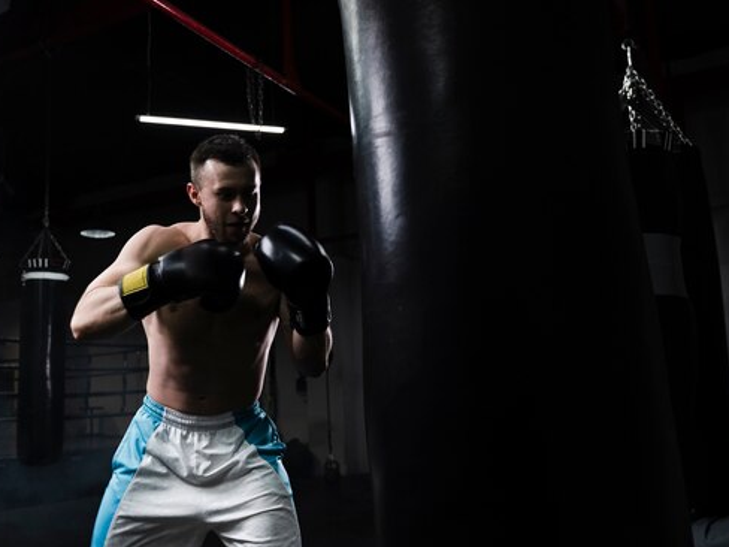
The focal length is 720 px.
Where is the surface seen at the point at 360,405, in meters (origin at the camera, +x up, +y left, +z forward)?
(-1.40, 0.04, 7.66)

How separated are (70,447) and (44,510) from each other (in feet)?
11.0

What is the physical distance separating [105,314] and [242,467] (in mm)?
505

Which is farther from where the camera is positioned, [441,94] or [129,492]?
[129,492]

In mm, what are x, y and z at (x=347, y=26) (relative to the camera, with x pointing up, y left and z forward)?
(316, 22, 923)

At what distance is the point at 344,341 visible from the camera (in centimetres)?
756

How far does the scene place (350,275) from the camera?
776 cm

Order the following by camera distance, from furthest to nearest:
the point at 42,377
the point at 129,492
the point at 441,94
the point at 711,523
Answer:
the point at 42,377, the point at 711,523, the point at 129,492, the point at 441,94

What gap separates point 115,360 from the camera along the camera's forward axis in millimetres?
10891

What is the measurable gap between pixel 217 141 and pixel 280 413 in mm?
6452

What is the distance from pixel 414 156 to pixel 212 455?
1.16m

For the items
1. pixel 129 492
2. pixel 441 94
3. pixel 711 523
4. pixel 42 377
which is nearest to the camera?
pixel 441 94

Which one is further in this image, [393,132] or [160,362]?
[160,362]

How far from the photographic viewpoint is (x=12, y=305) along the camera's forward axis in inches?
462

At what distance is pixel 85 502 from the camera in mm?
6165

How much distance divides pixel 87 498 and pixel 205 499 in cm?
545

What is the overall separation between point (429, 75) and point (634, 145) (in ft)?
5.87

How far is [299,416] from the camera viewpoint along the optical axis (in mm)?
7782

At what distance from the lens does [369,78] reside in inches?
33.9

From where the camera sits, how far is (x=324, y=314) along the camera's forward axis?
1.66 meters

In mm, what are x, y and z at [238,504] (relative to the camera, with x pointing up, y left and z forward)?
(-548, 300, 1703)

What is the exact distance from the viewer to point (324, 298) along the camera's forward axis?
5.35 ft

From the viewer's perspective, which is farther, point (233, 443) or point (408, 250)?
point (233, 443)
